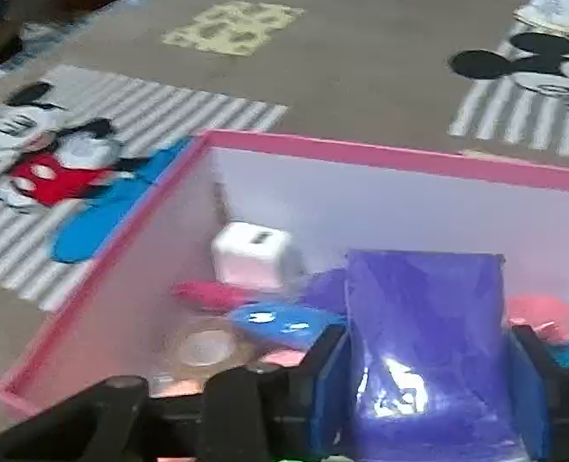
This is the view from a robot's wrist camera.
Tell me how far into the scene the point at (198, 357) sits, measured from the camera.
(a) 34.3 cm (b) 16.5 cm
(a)
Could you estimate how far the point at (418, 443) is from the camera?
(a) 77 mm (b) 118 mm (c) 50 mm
(b)
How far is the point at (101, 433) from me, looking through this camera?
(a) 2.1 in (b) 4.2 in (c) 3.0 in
(c)
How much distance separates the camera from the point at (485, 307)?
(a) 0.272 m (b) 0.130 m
(b)
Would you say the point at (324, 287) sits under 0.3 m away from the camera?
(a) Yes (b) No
(b)
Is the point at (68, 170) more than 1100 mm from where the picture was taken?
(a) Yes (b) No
(b)
